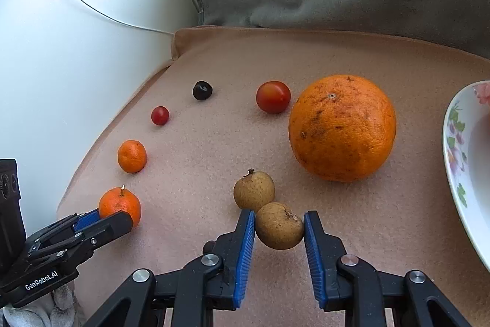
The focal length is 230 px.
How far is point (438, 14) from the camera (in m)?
0.15
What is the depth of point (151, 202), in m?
0.20
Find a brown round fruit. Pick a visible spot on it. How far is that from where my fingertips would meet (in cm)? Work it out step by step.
Where the fingertips would meet: pixel (278, 221), depth: about 12.9 cm
Brown round fruit: pixel (279, 226), depth: about 10.9 cm
Ahead = object depth - fingertip depth = 10.9 - 12.9 = -2.0 cm
Right of the fingertips: about 0.1 cm
Down from the fingertips: about -0.3 cm
Straight-line distance = sqrt(ahead^2 + right^2 + down^2) = sqrt((-2.0)^2 + 0.1^2 + (-0.3)^2) = 2.0 cm
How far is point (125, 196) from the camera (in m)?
0.16
